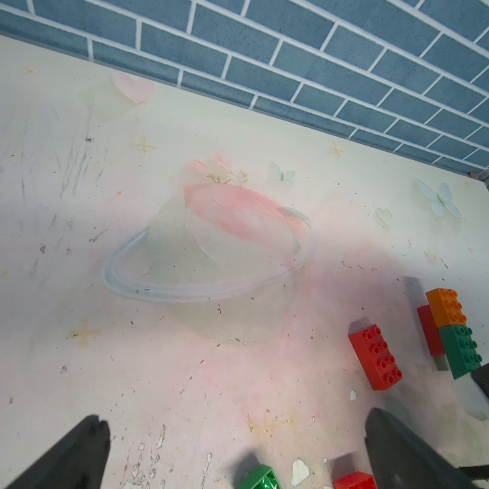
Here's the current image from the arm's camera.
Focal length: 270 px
Q: Would a hand coming straight in from the right edge of the frame pass the blue brick at (219, 29)'s horizontal position before reaching the orange brick at (442, 298)'s?
A: No.
Q: If a scanner read the photo column by column starting from the right, which would it reach first: the small yellow cross at (86, 331) or the orange brick at (442, 298)?
A: The orange brick.
Q: Shove the small yellow cross at (86, 331) away from the blue brick at (219, 29): does it go left or right in this picture?
A: Left.
Q: For an observer way out past the blue brick at (219, 29) and the small yellow cross at (86, 331), facing the camera, which would be the background object, the blue brick at (219, 29) or the small yellow cross at (86, 331)?
A: The small yellow cross.
Q: In a nearest-first ordering of the small yellow cross at (86, 331) and the orange brick at (442, 298) by distance from the camera, would placing the orange brick at (442, 298) second be correct or wrong?
A: Correct.
